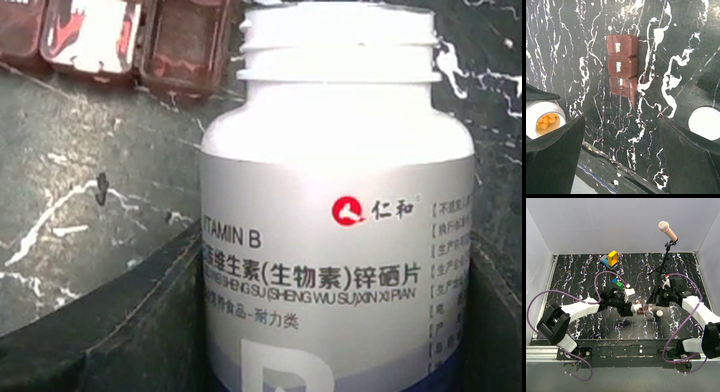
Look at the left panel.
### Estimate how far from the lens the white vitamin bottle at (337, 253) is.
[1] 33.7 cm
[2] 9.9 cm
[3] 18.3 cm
[2]

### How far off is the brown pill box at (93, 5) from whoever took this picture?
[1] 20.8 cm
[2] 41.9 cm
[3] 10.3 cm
[1]

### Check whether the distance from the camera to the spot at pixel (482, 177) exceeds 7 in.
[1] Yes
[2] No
[1]

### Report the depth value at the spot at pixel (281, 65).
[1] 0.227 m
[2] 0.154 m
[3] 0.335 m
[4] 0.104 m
[4]

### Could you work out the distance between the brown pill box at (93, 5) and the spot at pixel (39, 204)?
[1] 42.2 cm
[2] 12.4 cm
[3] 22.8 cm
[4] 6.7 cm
[4]

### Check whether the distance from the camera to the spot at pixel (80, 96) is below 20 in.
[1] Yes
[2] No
[1]

